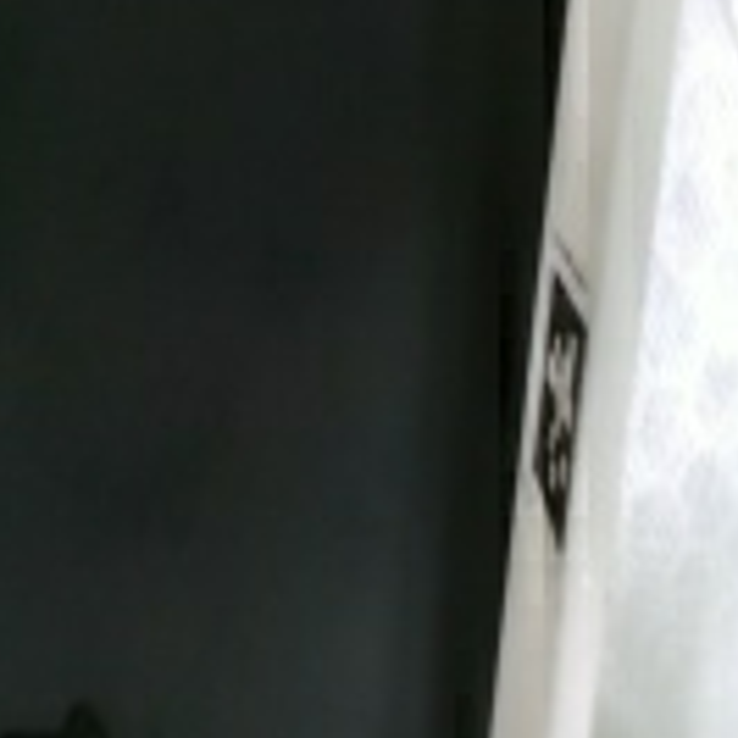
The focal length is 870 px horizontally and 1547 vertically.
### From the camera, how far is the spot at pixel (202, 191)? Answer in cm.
14.3 centimetres

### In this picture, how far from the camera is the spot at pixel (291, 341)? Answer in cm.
14.8 centimetres

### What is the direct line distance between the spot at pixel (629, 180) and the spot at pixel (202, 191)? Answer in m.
0.068 metres

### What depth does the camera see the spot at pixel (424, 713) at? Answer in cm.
16.1 centimetres

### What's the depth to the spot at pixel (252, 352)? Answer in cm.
14.8 centimetres

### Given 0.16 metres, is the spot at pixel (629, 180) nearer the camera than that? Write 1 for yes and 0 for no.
1

